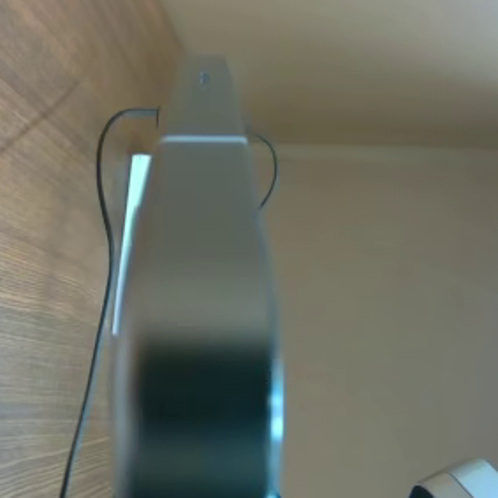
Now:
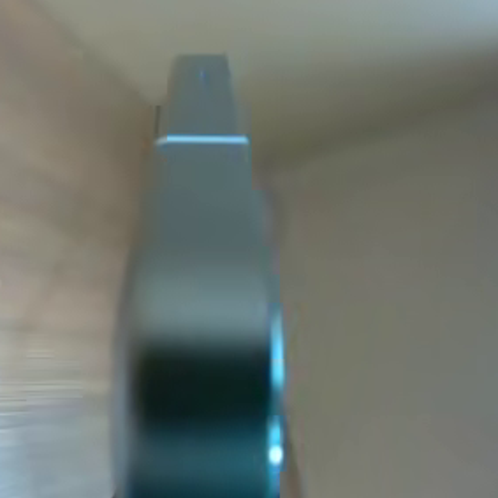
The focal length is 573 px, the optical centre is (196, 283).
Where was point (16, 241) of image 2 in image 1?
out of view
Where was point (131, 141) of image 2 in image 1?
[136, 44]
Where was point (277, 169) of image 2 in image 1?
[270, 134]
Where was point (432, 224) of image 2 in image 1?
[401, 240]
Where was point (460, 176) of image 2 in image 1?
[444, 203]
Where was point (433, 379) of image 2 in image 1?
[350, 388]
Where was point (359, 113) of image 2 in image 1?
[373, 105]
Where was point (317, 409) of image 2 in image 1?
hidden
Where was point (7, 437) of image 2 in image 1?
out of view
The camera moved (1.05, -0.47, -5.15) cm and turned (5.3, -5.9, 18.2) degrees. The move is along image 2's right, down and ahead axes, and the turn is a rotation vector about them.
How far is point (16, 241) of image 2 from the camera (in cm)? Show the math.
In image 1: out of view, so can't triangulate
Depth ≈ 42.4 cm
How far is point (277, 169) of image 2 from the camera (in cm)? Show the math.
In image 1: (270, 134)
Lens distortion: small
Without the rotation = (270, 134) rotated by (-5.3, 5.9, -18.2) degrees = (286, 162)
Shift in x = 286 - 277 = 9 px, too small to triangulate
Depth ≈ 110.2 cm
